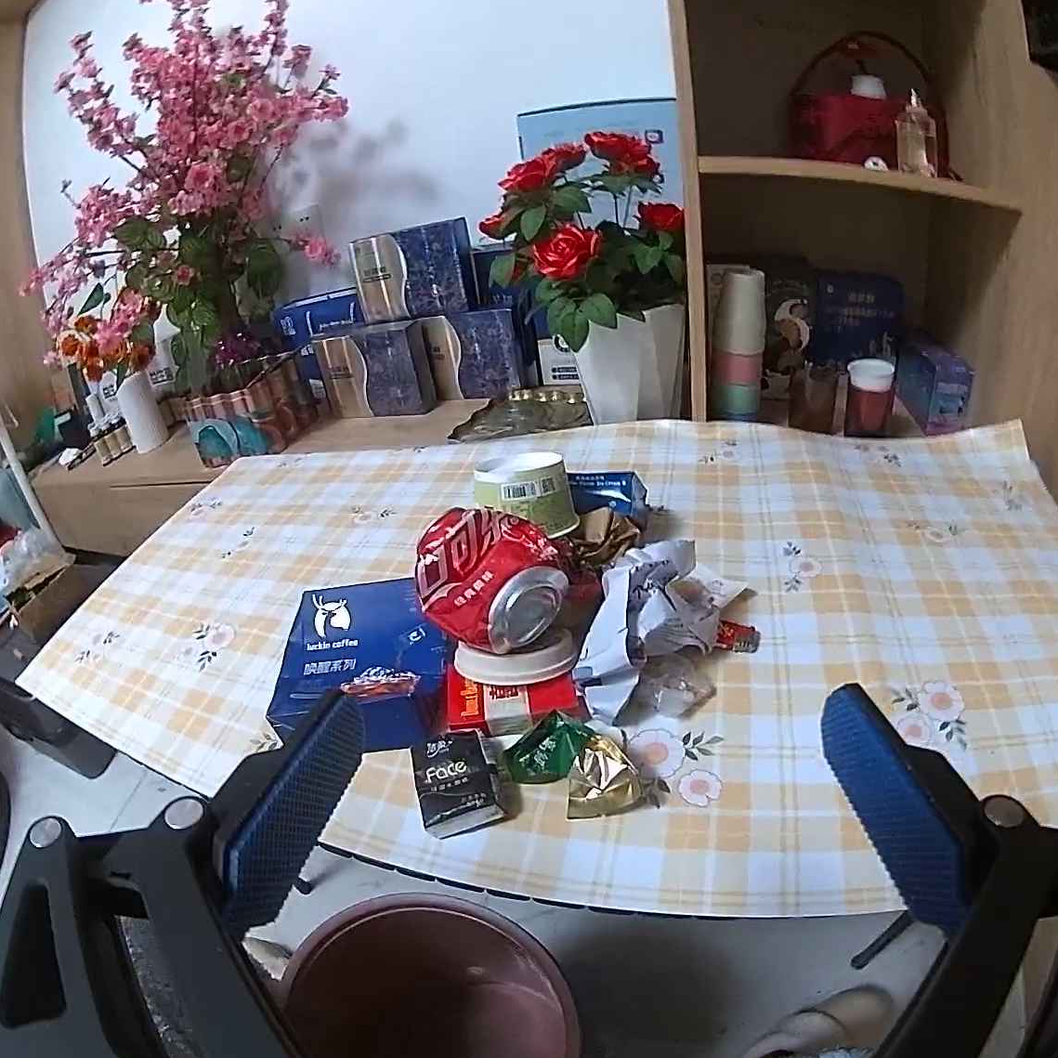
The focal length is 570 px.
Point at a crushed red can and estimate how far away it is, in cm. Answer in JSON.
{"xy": [492, 582], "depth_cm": 36.6}
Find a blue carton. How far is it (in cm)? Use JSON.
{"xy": [363, 642], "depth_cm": 43.0}
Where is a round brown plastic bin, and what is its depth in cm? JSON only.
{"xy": [446, 1006], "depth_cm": 45.9}
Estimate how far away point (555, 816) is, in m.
0.317
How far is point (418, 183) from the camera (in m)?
0.921
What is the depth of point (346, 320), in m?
1.009
